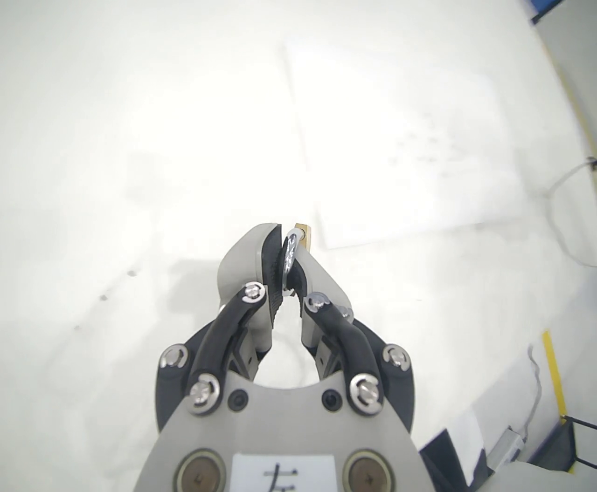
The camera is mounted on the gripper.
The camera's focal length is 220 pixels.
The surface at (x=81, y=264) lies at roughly 145 mm from the camera.
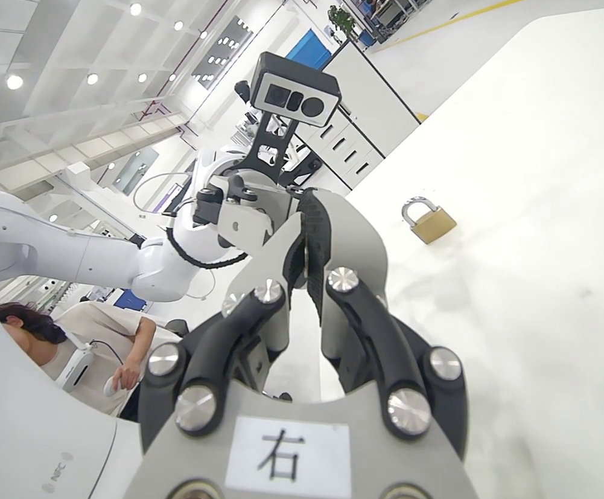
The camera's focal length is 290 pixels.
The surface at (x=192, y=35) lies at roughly 4920 mm from the camera.
